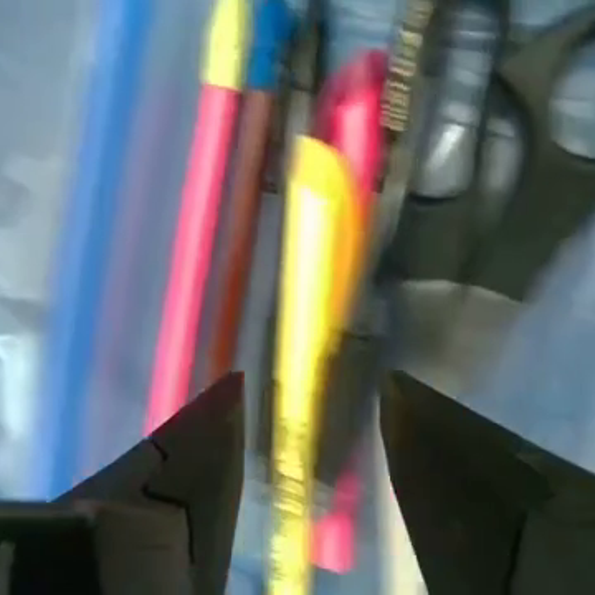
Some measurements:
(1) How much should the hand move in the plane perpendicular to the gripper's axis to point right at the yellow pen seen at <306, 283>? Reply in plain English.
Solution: 0.1 centimetres left and 1.8 centimetres up.
